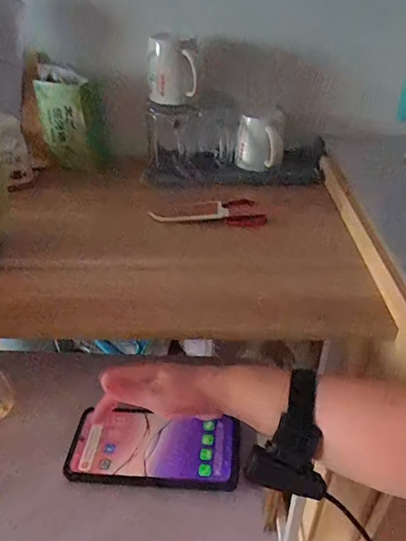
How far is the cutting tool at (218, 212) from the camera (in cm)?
64.8
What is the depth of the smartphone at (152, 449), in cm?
42.1
